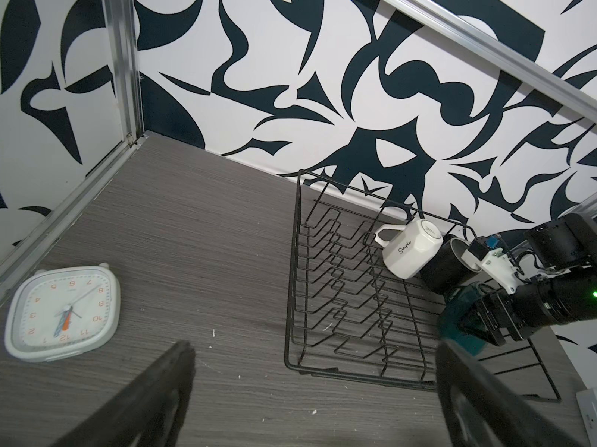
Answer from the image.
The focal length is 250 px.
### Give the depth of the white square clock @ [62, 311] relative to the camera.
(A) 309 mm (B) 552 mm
(A)

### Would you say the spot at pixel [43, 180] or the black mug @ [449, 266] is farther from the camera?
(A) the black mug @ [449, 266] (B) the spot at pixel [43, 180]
(A)

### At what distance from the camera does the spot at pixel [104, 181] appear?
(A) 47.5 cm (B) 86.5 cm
(A)

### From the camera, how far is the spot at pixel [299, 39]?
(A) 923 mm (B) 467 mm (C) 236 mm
(B)

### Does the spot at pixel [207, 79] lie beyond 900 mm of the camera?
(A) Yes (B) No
(B)

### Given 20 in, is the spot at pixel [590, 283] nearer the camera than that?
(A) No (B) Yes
(B)

